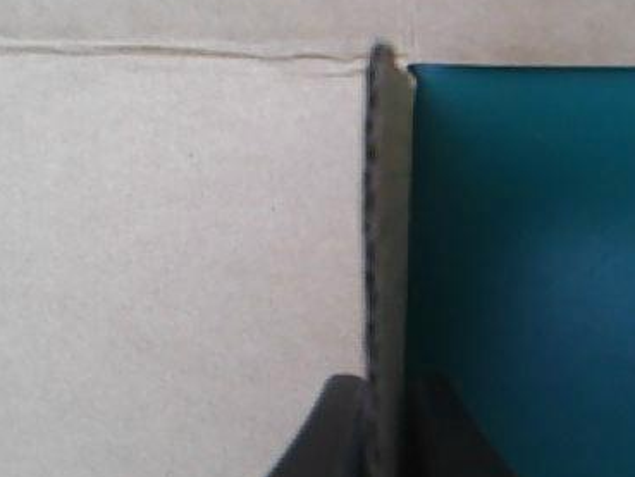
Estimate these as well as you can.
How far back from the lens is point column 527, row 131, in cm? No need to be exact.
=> 15cm
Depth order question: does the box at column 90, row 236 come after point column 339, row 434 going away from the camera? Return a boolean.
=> True
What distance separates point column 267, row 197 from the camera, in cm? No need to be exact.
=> 17cm
